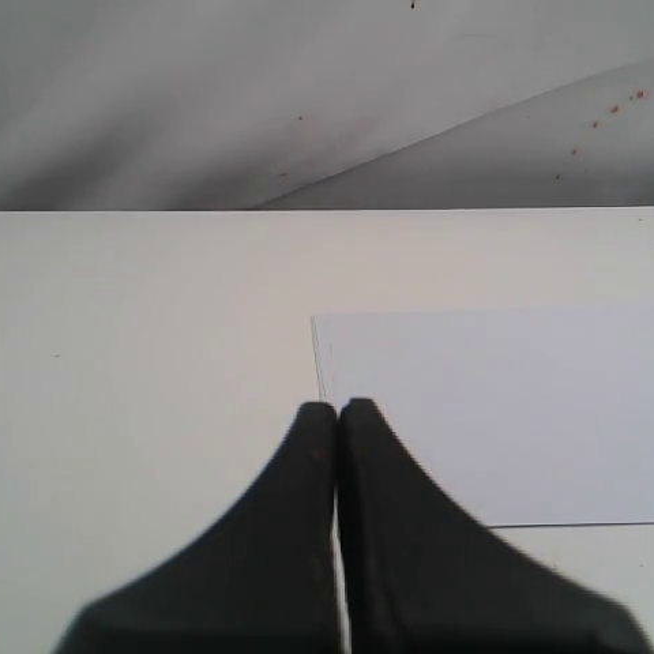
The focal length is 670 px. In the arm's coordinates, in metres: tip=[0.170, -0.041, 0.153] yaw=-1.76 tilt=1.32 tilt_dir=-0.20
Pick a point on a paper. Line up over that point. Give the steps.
Paper: at (538, 410)
Where the gripper would land: below the picture
Offset right in the picture ~ 0.148 m
Offset up in the picture ~ 0.253 m
Picture right, in the arm's axes = (cos(yaw), sin(yaw)) = (cos(-1.76), sin(-1.76)) = (-0.188, -0.982)
Picture up, in the arm's axes = (-sin(yaw), cos(yaw)) = (0.982, -0.188)
Move = offset right * picture right + offset up * picture up = 0.148 * (-0.188, -0.982) + 0.253 * (0.982, -0.188) = (0.221, -0.193) m
New position = tip + move = (0.170, -0.041) + (0.221, -0.193) = (0.391, -0.234) m
Length of the move = sqrt(0.221**2 + (-0.193)**2) = 0.293 m
Lined up before moving (within 0.02 m)? 0.293 >= 0.02, so no
